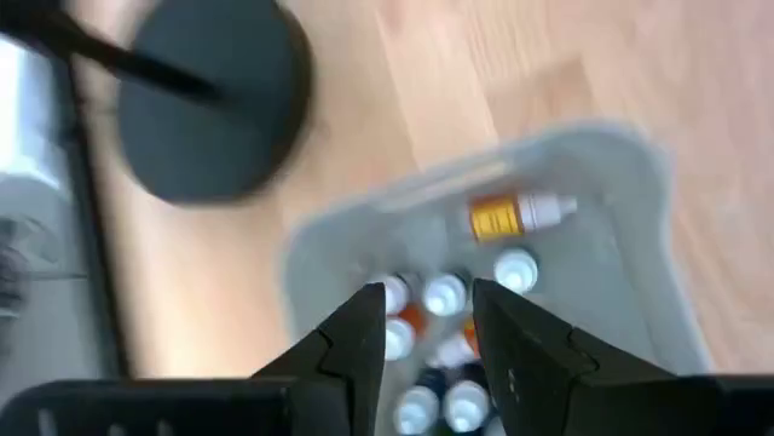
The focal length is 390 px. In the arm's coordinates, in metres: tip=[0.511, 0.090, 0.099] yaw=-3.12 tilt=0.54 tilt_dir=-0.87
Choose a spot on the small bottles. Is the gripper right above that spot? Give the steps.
Small bottles: at (446, 292)
Spot straight below the gripper: (475, 272)
Error right in the picture ~ -0.012 m
Error up in the picture ~ -0.010 m
Picture right, in the arm's axes = (cos(yaw), sin(yaw)) = (cos(-3.12), sin(-3.12)) = (-1.000, -0.022)
Picture up, in the arm's axes = (-sin(yaw), cos(yaw)) = (0.022, -1.000)
Move = error right * picture right + error up * picture up = -0.012 * (-1.000, -0.022) + (-0.010) * (0.022, -1.000) = (0.012, 0.010) m
Target = tip + move = (0.511, 0.090) + (0.012, 0.010) = (0.523, 0.100) m
Distance to move = sqrt(0.012**2 + 0.010**2) = 0.016 m
Lined up (within 0.02 m)? 0.016 < 0.02, so yes
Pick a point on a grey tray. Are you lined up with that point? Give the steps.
Grey tray: at (611, 164)
Spot straight below the gripper: (475, 272)
Error right in the picture ~ 0.060 m
Error up in the picture ~ 0.048 m
Picture right, in the arm's axes = (cos(yaw), sin(yaw)) = (cos(-3.12), sin(-3.12)) = (-1.000, -0.022)
Picture up, in the arm's axes = (-sin(yaw), cos(yaw)) = (0.022, -1.000)
Move = error right * picture right + error up * picture up = 0.060 * (-1.000, -0.022) + 0.048 * (0.022, -1.000) = (-0.059, -0.049) m
Target = tip + move = (0.511, 0.090) + (-0.059, -0.049) = (0.452, 0.041) m
Distance to move = sqrt((-0.059)**2 + (-0.049)**2) = 0.077 m
Lined up (within 0.02 m)? 0.077 >= 0.02, so no
